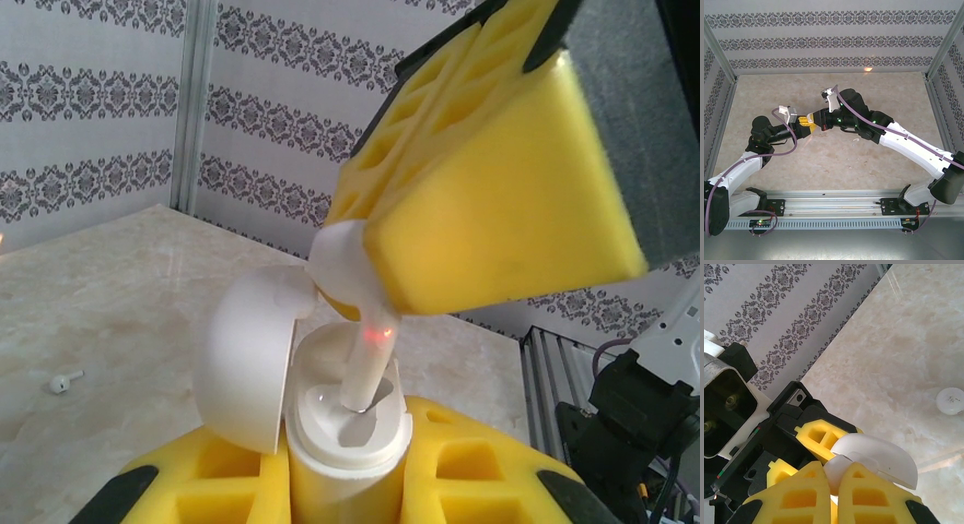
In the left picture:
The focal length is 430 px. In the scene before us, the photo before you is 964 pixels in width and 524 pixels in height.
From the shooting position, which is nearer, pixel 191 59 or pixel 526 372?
pixel 526 372

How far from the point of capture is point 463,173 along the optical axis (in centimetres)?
5.9

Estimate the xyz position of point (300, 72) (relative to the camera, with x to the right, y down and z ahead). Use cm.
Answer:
(-7.4, -33.5, 74.3)

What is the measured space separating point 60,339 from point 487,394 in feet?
1.668

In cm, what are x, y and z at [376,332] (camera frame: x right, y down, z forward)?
(0.5, 1.1, 6.8)

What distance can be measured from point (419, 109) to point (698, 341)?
0.432 m

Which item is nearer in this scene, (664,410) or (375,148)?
(375,148)

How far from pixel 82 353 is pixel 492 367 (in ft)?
1.703

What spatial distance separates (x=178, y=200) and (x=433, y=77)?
870 mm

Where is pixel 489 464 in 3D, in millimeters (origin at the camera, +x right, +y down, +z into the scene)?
(24, 33, 70)

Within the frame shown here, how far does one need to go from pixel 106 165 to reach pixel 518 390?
2.348 feet

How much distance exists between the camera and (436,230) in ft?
0.203

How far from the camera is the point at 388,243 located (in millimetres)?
63

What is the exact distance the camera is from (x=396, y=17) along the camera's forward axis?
2.189 feet

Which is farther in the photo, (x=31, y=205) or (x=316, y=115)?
(x=316, y=115)

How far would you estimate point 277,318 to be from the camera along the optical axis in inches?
2.77

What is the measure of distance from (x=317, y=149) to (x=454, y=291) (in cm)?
75.0

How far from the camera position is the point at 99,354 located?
0.451 m

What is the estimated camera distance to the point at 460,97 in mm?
72

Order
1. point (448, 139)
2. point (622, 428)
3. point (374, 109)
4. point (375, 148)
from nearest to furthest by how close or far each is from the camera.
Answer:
1. point (448, 139)
2. point (375, 148)
3. point (622, 428)
4. point (374, 109)

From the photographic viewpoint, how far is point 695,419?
386 millimetres

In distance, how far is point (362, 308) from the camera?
0.068m

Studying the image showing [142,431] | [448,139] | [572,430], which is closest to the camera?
[448,139]
